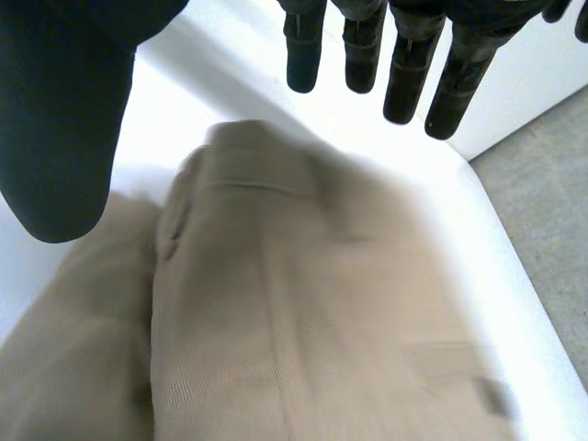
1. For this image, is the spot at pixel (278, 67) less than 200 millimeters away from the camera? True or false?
false
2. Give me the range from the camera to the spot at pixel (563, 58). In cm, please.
It's 66.9 centimeters away.
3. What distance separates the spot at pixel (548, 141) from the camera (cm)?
It's roughly 75.0 centimeters from the lens.
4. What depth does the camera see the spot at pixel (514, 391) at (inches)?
The camera is 15.0 inches from the spot at pixel (514, 391).
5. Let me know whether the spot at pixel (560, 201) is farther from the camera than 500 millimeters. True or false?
true
